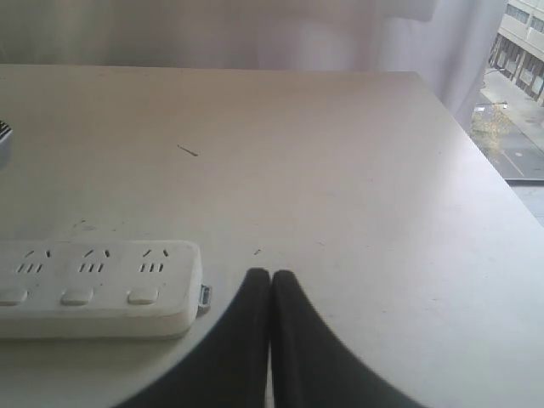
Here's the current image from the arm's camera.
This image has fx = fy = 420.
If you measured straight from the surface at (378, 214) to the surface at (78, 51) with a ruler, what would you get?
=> 530 mm
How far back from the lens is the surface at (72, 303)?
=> 240 mm
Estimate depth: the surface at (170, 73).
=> 628 mm
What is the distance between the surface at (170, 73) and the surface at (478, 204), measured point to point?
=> 458 mm
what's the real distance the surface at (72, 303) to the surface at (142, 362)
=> 54 mm
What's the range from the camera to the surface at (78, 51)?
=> 645 mm
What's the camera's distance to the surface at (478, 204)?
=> 378 mm
